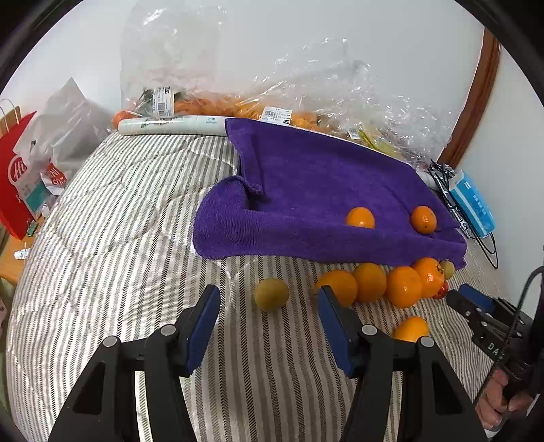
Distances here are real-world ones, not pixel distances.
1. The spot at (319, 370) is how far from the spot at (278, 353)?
3.3 centimeters
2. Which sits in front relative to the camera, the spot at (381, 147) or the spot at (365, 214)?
the spot at (365, 214)
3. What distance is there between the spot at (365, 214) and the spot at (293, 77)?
31.6 centimeters
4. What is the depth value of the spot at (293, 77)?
31.9 centimeters
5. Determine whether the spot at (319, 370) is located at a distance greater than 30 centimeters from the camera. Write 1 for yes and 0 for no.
0
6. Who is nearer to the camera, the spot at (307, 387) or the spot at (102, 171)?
the spot at (307, 387)
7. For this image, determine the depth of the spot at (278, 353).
13.0 centimeters
